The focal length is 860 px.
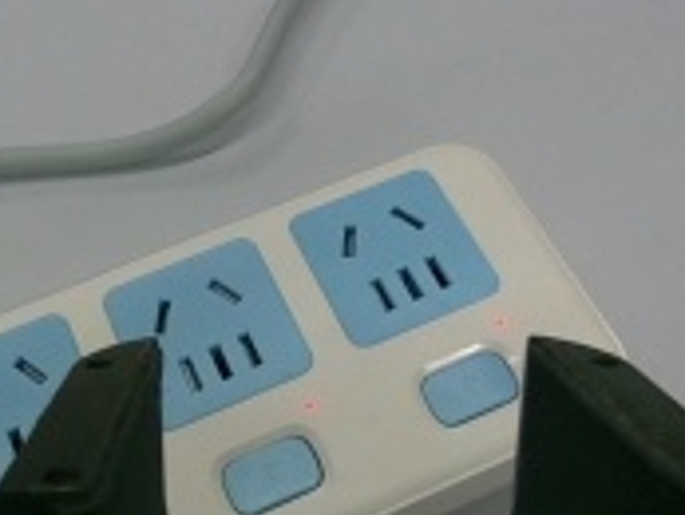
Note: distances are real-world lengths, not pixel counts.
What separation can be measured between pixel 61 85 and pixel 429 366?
0.459 ft

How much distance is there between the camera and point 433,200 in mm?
189

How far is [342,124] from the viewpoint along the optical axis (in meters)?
0.238

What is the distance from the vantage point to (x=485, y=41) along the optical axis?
0.256 meters

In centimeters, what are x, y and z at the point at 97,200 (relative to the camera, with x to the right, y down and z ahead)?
(-6.4, -1.5, 22.2)

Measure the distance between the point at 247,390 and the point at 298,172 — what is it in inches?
3.17

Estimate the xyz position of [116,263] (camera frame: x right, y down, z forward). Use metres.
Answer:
(-0.057, 0.002, 0.212)

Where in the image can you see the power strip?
(176, 406)

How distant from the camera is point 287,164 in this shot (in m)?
0.230

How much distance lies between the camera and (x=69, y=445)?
77mm

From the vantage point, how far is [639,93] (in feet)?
0.811

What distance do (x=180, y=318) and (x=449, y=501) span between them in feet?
0.209

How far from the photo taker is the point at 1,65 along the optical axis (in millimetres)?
246

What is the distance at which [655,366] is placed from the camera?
203 millimetres

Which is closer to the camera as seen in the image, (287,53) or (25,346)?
(25,346)

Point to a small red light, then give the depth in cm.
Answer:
[314,406], 16.3 cm

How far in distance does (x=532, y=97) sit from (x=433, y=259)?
8.4 centimetres

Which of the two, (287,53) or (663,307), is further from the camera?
(287,53)

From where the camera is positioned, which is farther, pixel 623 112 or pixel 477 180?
pixel 623 112
